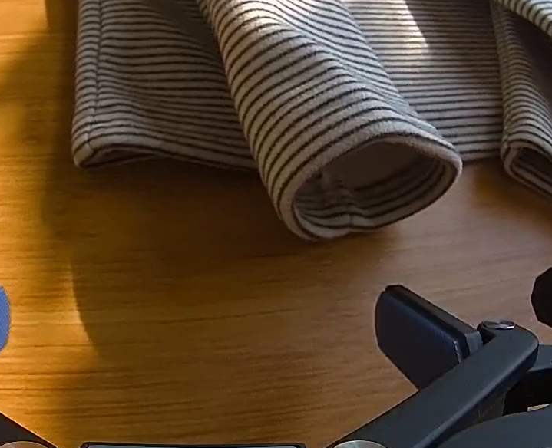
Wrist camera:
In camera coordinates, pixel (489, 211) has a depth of 249 millimeters.
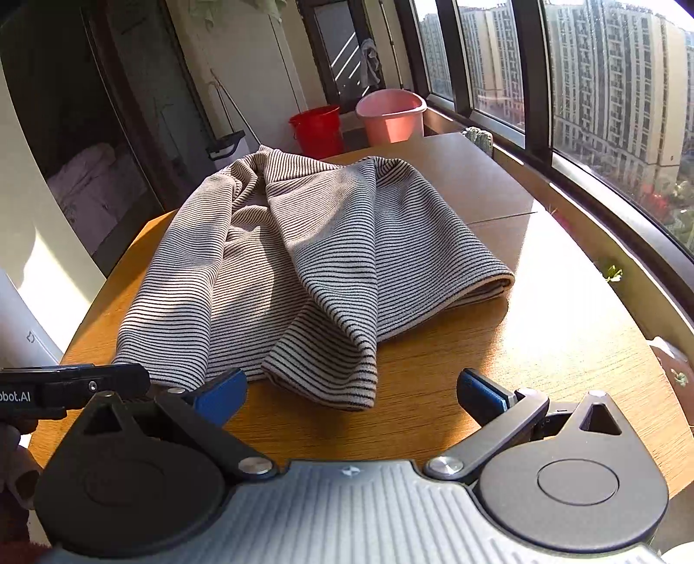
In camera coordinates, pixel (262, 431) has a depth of 187 millimeters.
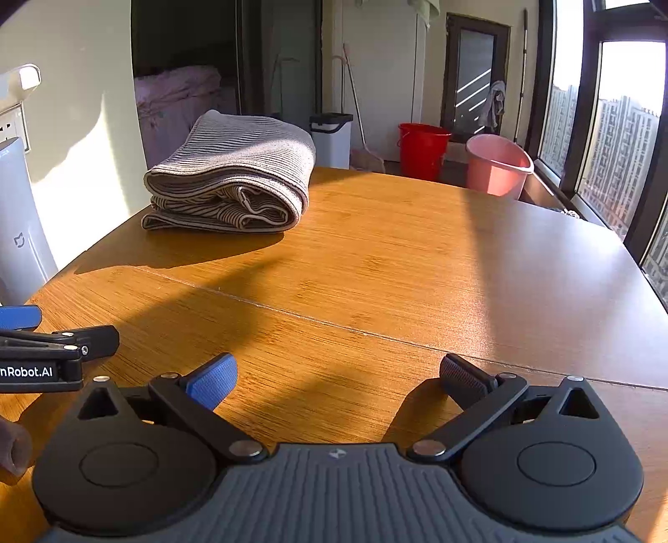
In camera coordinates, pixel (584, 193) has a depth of 1147 millimeters.
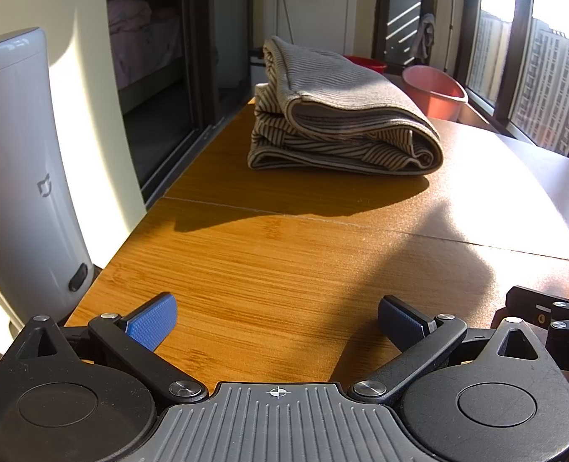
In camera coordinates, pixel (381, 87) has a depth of 265 millimeters.
